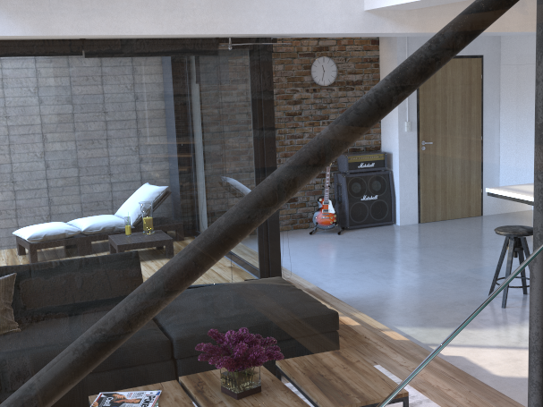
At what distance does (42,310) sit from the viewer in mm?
438

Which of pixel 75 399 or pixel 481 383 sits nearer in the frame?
pixel 75 399

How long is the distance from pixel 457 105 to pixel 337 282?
0.14 metres

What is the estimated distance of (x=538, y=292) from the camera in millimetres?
606

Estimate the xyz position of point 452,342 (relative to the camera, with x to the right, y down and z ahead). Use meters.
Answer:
(1.31, 1.01, 5.67)

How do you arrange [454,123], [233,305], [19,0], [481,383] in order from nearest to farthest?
[19,0] → [233,305] → [454,123] → [481,383]

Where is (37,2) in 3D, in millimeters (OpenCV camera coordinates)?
(-119, -102, 418)

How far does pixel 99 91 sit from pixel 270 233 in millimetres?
127

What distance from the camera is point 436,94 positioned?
1.66ft

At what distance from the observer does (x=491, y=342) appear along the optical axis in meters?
5.62

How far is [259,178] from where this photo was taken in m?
0.47

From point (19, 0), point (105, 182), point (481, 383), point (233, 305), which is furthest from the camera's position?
point (481, 383)

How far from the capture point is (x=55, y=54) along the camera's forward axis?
0.42 m

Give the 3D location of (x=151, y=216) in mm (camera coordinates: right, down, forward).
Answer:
(-67, 8, 452)

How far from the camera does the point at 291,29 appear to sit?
0.47 metres

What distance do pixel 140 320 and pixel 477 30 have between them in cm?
28

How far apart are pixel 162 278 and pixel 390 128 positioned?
168mm

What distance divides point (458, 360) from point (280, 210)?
5.11 metres

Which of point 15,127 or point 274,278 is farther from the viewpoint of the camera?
point 274,278

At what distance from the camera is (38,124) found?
0.43 metres

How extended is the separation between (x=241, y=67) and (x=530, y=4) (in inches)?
8.1

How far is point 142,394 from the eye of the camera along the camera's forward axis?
0.46m
